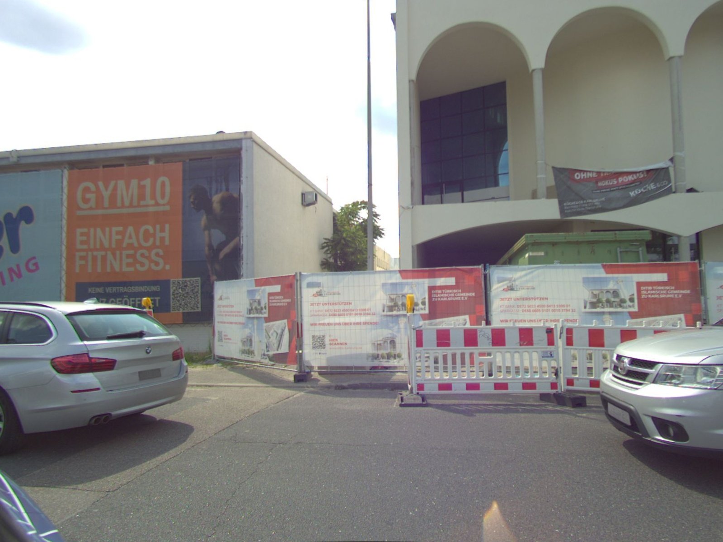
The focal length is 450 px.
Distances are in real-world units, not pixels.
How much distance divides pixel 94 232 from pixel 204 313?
5.51 m

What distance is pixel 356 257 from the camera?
23.8 m

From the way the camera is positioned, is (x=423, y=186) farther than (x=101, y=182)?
Yes

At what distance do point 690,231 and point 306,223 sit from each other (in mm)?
15643

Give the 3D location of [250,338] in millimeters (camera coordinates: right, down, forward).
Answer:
(-2376, 1416, 9720)

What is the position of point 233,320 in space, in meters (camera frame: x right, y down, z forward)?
(-2.92, 1.09, 10.35)

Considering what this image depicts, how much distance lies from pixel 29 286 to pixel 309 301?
50.6 ft

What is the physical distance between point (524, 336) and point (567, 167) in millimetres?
10291

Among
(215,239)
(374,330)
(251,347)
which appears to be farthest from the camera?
(215,239)

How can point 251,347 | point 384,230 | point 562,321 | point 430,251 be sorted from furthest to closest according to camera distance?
point 384,230, point 430,251, point 251,347, point 562,321

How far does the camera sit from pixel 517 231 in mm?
18665

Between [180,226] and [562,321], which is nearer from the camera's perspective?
[562,321]

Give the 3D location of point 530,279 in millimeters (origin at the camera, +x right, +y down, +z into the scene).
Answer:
(2955, 143, 7815)

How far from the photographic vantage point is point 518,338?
21.2 feet

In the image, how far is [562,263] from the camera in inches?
305

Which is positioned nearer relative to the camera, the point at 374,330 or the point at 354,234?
the point at 374,330

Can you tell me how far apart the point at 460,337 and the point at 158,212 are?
47.3ft

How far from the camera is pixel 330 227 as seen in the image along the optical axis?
27.6 metres

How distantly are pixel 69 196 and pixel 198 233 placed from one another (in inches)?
226

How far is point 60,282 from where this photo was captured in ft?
58.7

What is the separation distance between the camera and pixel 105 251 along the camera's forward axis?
57.6 feet

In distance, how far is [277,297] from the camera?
9.03 metres

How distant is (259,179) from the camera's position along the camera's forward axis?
1686cm
